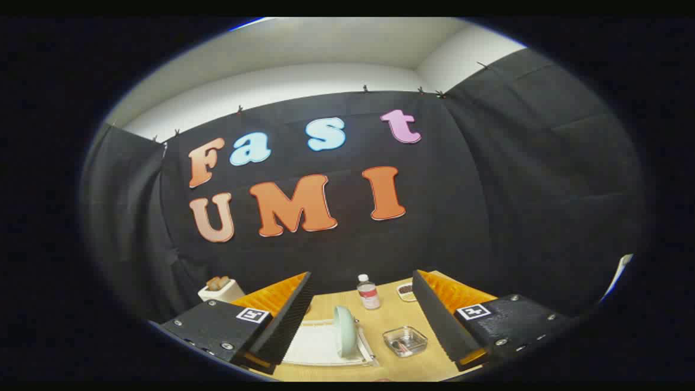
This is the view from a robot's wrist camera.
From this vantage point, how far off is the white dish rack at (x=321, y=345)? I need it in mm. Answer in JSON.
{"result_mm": 370}
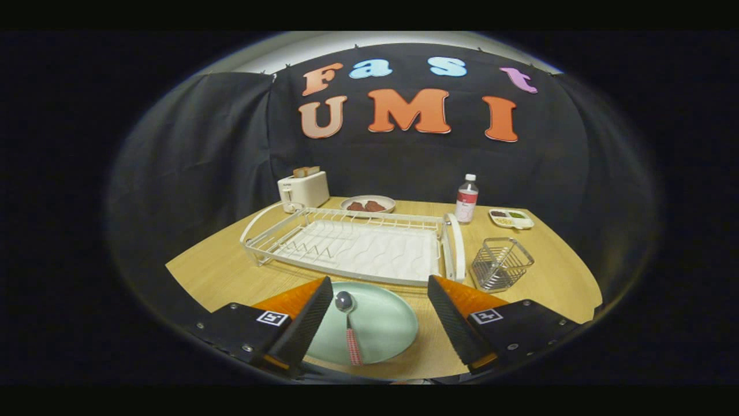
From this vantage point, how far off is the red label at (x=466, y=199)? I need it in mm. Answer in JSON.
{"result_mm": 507}
